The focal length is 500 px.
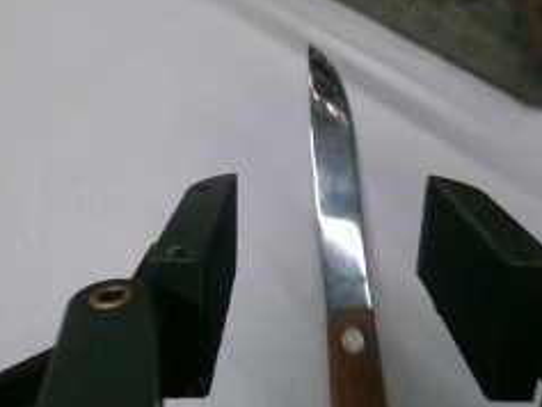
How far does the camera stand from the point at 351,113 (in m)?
0.179

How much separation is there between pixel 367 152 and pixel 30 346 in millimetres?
123

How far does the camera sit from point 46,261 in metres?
0.165

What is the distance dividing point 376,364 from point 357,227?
0.136 ft

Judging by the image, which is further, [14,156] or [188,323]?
[14,156]

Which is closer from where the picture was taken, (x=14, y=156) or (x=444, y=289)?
(x=444, y=289)

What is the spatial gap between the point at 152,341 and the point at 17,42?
0.664 feet

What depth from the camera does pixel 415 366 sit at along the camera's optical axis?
5.43 inches

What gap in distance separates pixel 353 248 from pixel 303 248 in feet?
0.051

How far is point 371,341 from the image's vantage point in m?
0.140

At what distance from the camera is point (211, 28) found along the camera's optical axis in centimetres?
20.4

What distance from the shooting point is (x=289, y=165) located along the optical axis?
0.560ft

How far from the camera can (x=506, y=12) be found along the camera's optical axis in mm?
151

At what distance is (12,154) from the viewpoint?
0.612ft

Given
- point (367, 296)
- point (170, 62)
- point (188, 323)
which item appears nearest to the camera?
point (188, 323)

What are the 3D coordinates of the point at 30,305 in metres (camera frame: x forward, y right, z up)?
(0.158, -0.075, -0.032)

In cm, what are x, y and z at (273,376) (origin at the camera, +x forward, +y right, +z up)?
(14.0, 0.1, -4.8)

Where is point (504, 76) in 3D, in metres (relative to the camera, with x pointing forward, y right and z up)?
(0.172, 0.083, 0.045)

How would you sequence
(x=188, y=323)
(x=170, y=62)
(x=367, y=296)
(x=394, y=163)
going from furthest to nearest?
(x=170, y=62), (x=394, y=163), (x=367, y=296), (x=188, y=323)

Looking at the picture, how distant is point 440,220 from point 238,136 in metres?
0.100

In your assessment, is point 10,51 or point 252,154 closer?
point 252,154

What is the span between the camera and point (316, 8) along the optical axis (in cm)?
20.4

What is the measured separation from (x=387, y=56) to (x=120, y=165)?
109 mm
